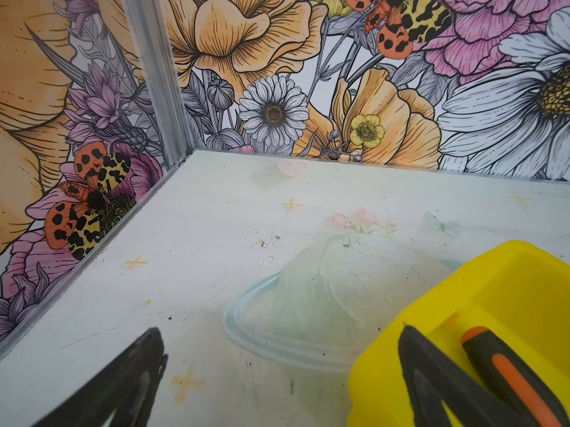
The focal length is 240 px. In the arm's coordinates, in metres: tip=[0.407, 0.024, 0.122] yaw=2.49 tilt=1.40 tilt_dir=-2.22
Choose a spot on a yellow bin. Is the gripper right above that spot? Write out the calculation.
Yellow bin: at (562, 321)
Spot straight below the gripper: below the image
Offset right in the image ≈ 0.202 m
Offset up in the image ≈ 0.046 m
Image right, in the arm's axes = (cos(yaw), sin(yaw)) = (cos(2.49), sin(2.49)) = (-0.795, 0.606)
Image up, in the arm's axes = (-sin(yaw), cos(yaw)) = (-0.606, -0.795)
Move = offset right × image right + offset up × image up = 0.202 × (-0.795, 0.606) + 0.046 × (-0.606, -0.795) = (-0.188, 0.086) m
New position = tip + move = (0.407, 0.024) + (-0.188, 0.086) = (0.219, 0.110) m
Length of the move = √((-0.188)² + 0.086²) = 0.207 m
Lined up (within 0.02 m)? 0.207 ≥ 0.02, so no
